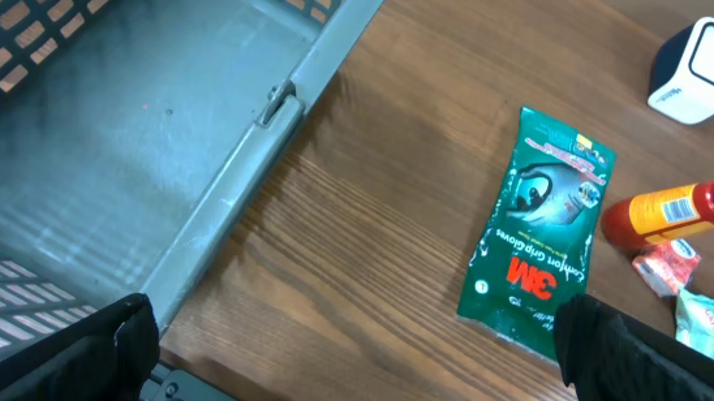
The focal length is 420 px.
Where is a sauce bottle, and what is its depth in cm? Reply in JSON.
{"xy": [669, 214], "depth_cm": 44.7}
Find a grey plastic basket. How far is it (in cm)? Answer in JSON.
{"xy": [128, 37], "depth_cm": 44.9}
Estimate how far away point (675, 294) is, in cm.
49.8
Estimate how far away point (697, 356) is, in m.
0.065
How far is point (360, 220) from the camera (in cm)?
45.8
